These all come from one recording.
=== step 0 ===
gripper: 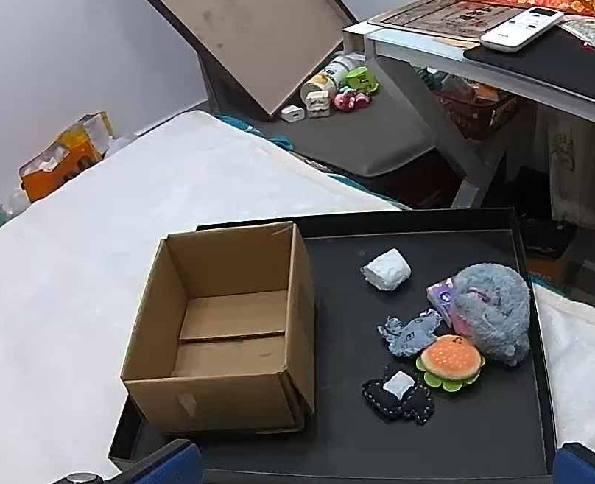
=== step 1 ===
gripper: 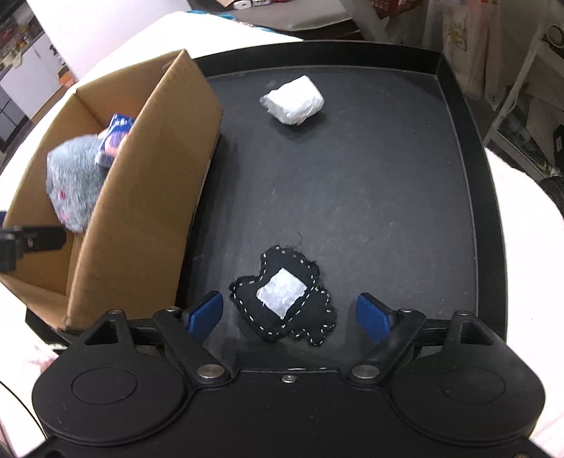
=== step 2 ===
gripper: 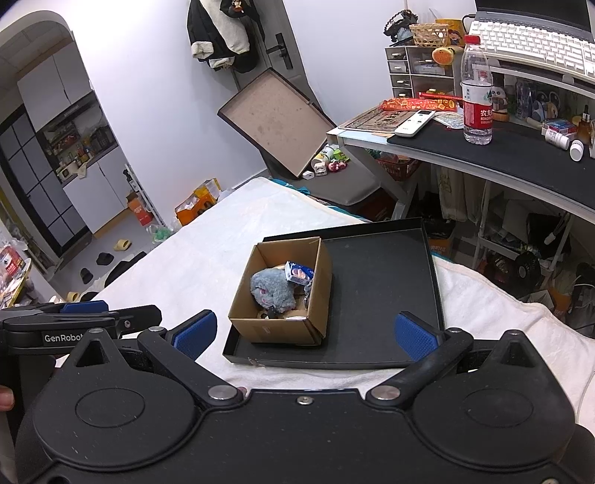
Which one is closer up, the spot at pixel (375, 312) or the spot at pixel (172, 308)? the spot at pixel (375, 312)
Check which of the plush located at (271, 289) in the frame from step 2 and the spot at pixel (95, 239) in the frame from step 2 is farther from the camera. the spot at pixel (95, 239) in the frame from step 2
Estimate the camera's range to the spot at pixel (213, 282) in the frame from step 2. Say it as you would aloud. seventy-two centimetres
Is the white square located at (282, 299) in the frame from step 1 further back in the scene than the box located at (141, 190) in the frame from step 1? yes
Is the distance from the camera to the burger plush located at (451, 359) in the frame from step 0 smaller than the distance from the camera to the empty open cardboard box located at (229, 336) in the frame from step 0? yes
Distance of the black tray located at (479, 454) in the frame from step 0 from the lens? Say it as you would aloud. forty-four centimetres
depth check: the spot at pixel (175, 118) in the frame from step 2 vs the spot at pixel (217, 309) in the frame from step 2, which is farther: the spot at pixel (175, 118) in the frame from step 2
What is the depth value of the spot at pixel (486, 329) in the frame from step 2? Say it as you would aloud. forty-one centimetres
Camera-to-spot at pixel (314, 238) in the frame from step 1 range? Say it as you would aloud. eighteen centimetres
